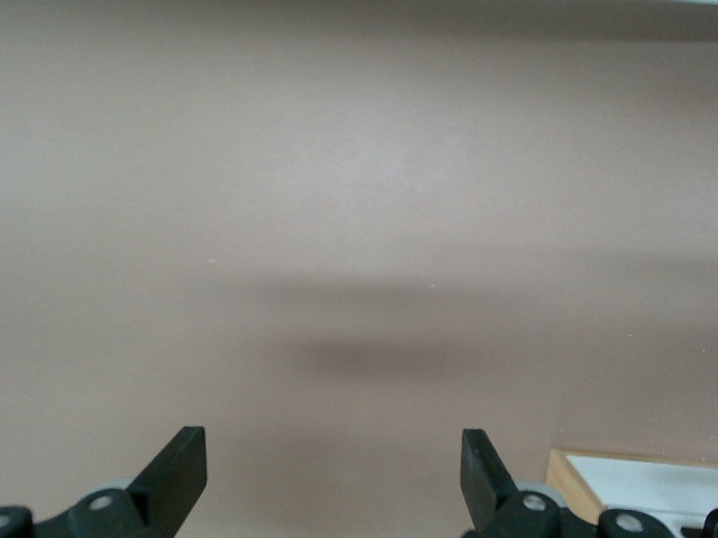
**distance camera the surface at (373, 371)
In metres, please. Digits only.**
0.555

**distance camera the surface at (514, 448)
In metres, please. Digits only.**
0.566

**distance camera the drawer seen at (645, 482)
In metres, please. Digits only.**
0.504

